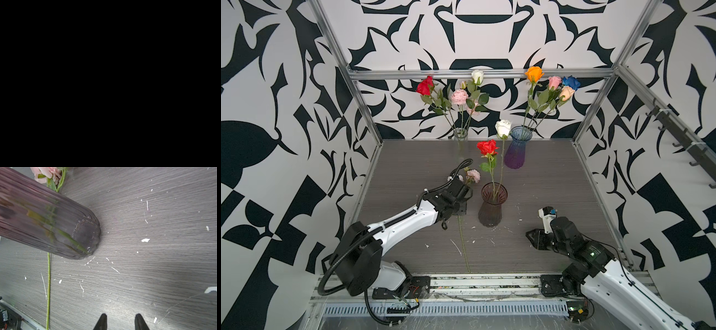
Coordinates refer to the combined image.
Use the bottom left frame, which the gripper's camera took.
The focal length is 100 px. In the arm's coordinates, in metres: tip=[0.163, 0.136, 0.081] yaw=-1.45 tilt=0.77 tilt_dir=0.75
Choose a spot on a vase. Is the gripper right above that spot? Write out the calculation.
Vase: at (48, 220)
Spot straight below the gripper: (144, 300)
Offset right in the picture ≈ -0.113 m
Offset up in the picture ≈ 0.109 m
Picture right, in the arm's axes = (cos(yaw), sin(yaw)) = (cos(-1.45), sin(-1.45)) = (0.121, -0.993)
Picture up, in the arm's axes = (-sin(yaw), cos(yaw)) = (0.993, 0.121)
Move = offset right × picture right + offset up × picture up = -0.113 × (0.121, -0.993) + 0.109 × (0.993, 0.121) = (0.095, 0.125) m
Target = tip + move = (0.163, 0.136) + (0.095, 0.125) = (0.258, 0.261) m
Length of the move = √(0.095² + 0.125²) = 0.157 m
Lined up (within 0.02 m)? 0.157 ≥ 0.02, so no
